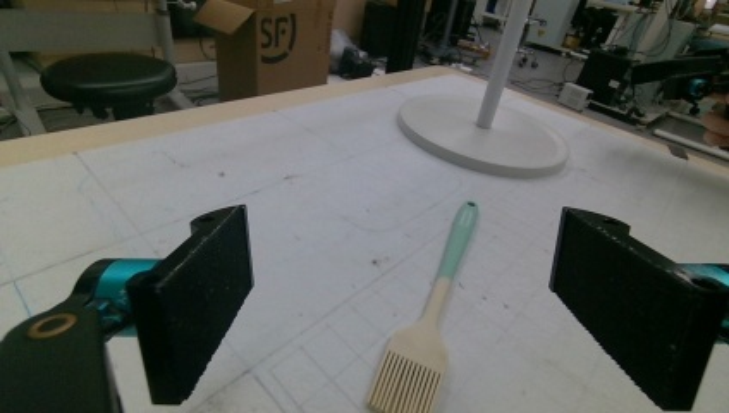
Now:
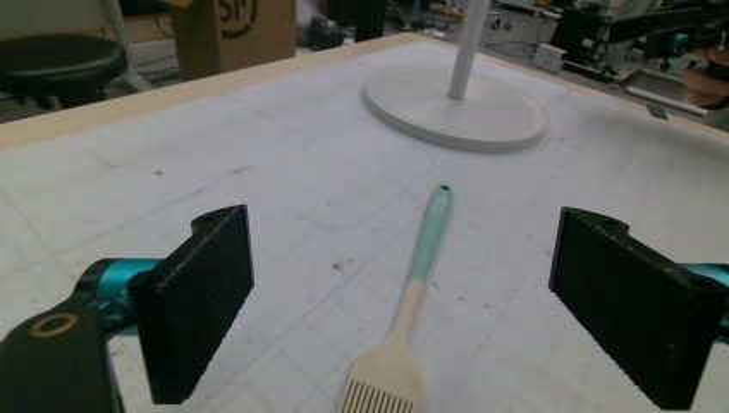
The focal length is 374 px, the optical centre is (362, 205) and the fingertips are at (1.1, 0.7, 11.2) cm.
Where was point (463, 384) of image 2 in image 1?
[483, 366]
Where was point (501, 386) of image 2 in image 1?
[517, 371]
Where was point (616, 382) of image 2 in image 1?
[622, 379]
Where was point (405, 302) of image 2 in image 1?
[434, 295]
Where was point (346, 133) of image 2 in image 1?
[383, 152]
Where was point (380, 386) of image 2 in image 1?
[413, 358]
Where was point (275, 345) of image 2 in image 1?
[323, 320]
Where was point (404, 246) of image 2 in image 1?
[434, 251]
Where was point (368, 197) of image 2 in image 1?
[402, 207]
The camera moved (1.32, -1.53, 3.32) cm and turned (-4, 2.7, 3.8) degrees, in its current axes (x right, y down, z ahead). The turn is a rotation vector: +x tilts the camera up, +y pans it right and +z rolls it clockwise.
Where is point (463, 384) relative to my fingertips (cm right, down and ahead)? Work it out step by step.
Same point in image 1: (483, 366)
Lens distortion: small
Without the rotation = (483, 366) rotated by (4, -2.7, -3.8) degrees = (470, 327)
Shift in y = 327 − 384 = -57 px
Pixels from centre = 327 − 205 = 122 px
Depth = (focal length × move down − pixels from centre × move ahead) ÷ shift = (374 × (-1.53) − 122 × 3.32) ÷ (-57) = (-572.22 − 405.04) ÷ (-57) = -977.26 ÷ (-57) = 17.1 cm
Right of the camera = (x − centre x) × depth ÷ focal length = (463 − 362) × 17.1 ÷ 374 = 4.6 cm
Down from the camera = (y − centre y) × depth ÷ focal length = (384 − 205) × 17.1 ÷ 374 = 8.2 cm
From the fingertips = (right, down, depth) − fingertips = (4.6, 8.2, 17.1) − (1.1, 0.7, 11.2) = (3.5, 7.5, 5.9) cm
If I closed now, would that point be between the fingertips? no
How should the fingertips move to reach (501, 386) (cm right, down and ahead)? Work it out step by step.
Same point in image 1: (517, 371)
Lens distortion: small
Without the rotation = (517, 371) rotated by (4, -2.7, -3.8) degrees = (502, 328)
Shift in y = 328 − 386 = -58 px
Pixels from centre = 328 − 205 = 123 px
Depth = (focal length × move down − pixels from centre × move ahead) ÷ shift = (374 × (-1.53) − 123 × 3.32) ÷ (-58) = (-572.22 − 408.36) ÷ (-58) = -980.58 ÷ (-58) = 16.9 cm
Right of the camera = (x − centre x) × depth ÷ focal length = (501 − 362) × 16.9 ÷ 374 = 6.3 cm
Down from the camera = (y − centre y) × depth ÷ focal length = (386 − 205) × 16.9 ÷ 374 = 8.2 cm
From the fingertips = (right, down, depth) − fingertips = (6.3, 8.2, 16.9) − (1.1, 0.7, 11.2) = (5.2, 7.5, 5.7) cm
If I closed now, would that point be between the fingertips? no
